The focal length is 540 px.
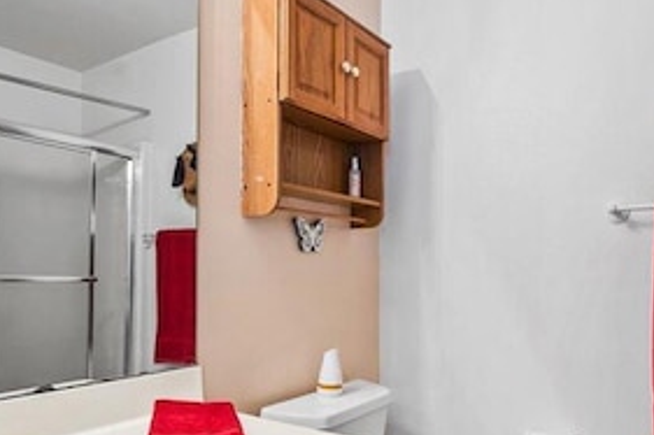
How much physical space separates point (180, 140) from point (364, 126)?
1.96ft

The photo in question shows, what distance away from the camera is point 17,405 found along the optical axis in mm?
1070

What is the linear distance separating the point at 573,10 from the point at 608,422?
1.27m

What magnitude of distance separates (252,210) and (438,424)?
1004 mm

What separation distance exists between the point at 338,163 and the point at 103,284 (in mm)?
915

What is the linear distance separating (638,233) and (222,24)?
51.2 inches

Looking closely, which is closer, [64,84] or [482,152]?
[64,84]

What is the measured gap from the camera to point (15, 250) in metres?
1.13

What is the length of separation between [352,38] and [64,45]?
2.68 ft

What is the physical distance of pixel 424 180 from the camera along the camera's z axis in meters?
1.95

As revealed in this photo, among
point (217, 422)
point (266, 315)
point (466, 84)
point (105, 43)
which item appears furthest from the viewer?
point (466, 84)

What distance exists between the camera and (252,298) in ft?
5.10

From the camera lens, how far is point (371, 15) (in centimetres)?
211

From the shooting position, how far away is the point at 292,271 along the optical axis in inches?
66.2

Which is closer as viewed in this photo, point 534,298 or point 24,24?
point 24,24

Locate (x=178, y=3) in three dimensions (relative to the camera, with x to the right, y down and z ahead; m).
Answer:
(-0.34, -0.50, 1.44)

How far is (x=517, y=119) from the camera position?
1.76 m

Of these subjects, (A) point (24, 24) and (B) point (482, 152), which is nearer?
(A) point (24, 24)

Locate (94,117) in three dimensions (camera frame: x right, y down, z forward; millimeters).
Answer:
(-481, -199, 1281)

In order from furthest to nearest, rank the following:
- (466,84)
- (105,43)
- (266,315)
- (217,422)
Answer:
1. (466,84)
2. (266,315)
3. (105,43)
4. (217,422)

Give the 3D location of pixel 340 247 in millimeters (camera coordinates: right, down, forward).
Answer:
(68, 120, 1882)

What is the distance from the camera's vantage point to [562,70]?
1.68 m

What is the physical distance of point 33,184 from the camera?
3.87 ft
